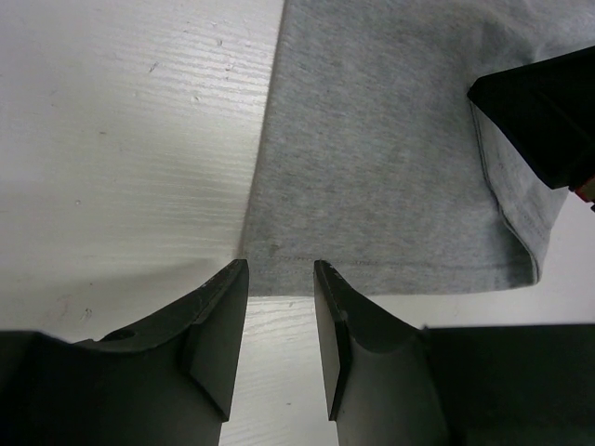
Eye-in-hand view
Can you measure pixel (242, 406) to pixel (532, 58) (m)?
0.281 m
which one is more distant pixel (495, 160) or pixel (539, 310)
pixel (539, 310)
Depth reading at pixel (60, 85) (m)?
0.126 m
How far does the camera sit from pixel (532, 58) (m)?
0.237 m
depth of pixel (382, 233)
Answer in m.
0.209 m
